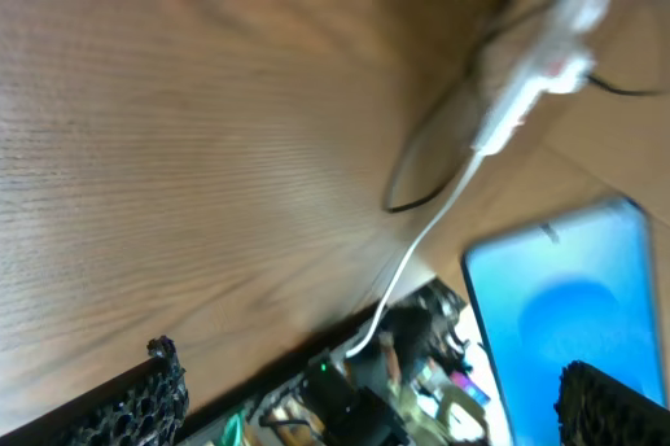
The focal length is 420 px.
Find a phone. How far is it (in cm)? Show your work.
Position in the image: (557, 278)
Edges: (491, 360), (656, 311)
Size in the image = √((656 - 491)² + (360 - 311)²) = 172 px
Physical size ≈ 7.4 cm
Distance from the camera = focal length · physical size / size in the image = 420 · 7.4 / 172 = 18.1 cm
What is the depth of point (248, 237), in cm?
29.4
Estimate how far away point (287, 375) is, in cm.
53.8
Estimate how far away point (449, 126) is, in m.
0.443
